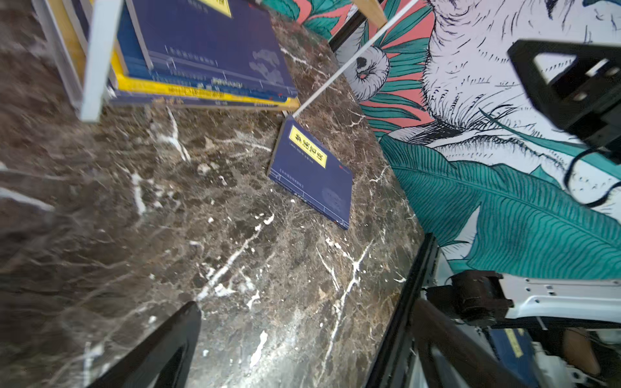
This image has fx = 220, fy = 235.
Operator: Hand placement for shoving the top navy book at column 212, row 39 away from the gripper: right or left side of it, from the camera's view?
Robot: right
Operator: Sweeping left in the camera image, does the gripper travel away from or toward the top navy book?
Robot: toward
